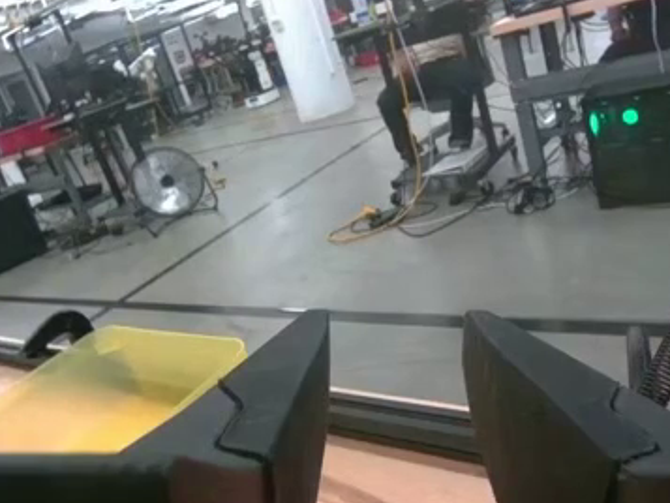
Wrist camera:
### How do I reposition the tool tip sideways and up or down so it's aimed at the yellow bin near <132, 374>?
The move is 18.0 cm left and 22.9 cm down.

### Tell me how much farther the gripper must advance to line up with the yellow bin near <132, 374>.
32.5 cm.

